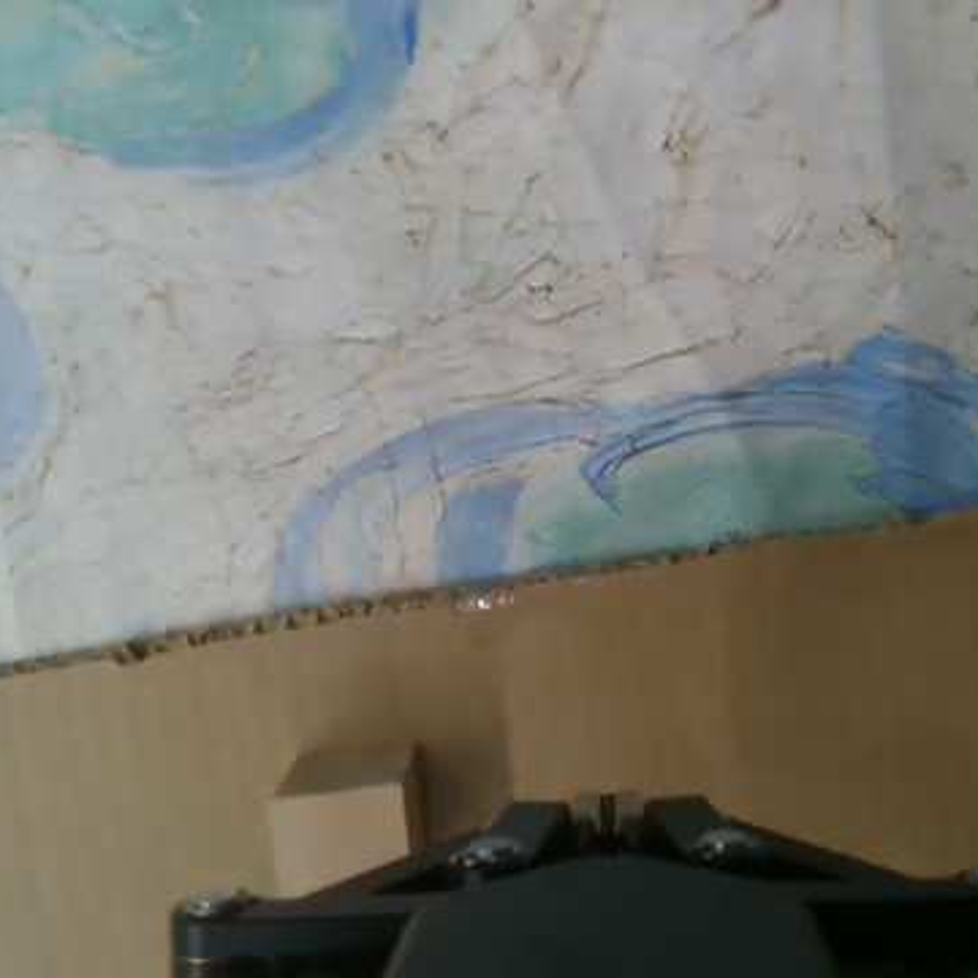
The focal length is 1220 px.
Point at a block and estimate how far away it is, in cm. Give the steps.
Pixel: (346, 800)
Opposite edges: (272, 826), (418, 812)
Apparent span = √((418 − 272)² + (826 − 812)²) = 147 px
Actual span ≈ 3.3 cm
Depth = focal length × actual span / apparent span = 1220 × 3.3 / 147 = 27.4 cm
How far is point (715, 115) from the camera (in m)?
0.301
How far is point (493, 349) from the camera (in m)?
0.304
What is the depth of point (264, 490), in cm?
30.4
